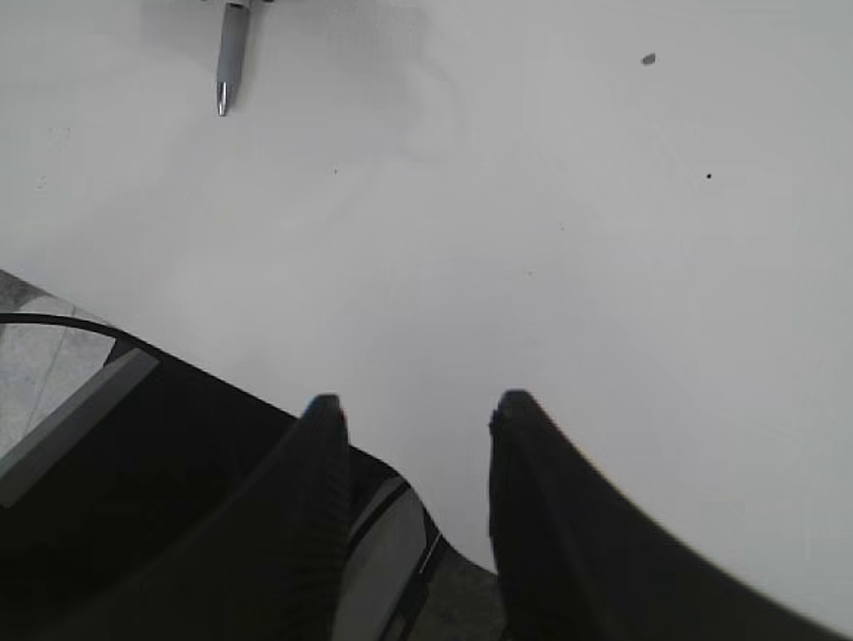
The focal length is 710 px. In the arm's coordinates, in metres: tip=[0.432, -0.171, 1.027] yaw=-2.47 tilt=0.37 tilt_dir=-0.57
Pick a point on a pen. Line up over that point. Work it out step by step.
Pen: at (236, 18)
Going straight down, the gripper lands at: (466, 278)
Error right in the image ≈ -0.117 m
Error up in the image ≈ 0.133 m
Image right, in the arm's axes = (cos(yaw), sin(yaw)) = (cos(-2.47), sin(-2.47)) = (-0.783, -0.622)
Image up, in the arm's axes = (-sin(yaw), cos(yaw)) = (0.622, -0.783)
Move = error right × image right + error up × image up = -0.117 × (-0.783, -0.622) + 0.133 × (0.622, -0.783) = (0.174, -0.031) m
New position = tip + move = (0.432, -0.171) + (0.174, -0.031) = (0.606, -0.202) m
Length of the move = √(0.174² + (-0.031)²) = 0.177 m
Already lined up (within 0.02 m)? 0.177 ≥ 0.02, so no
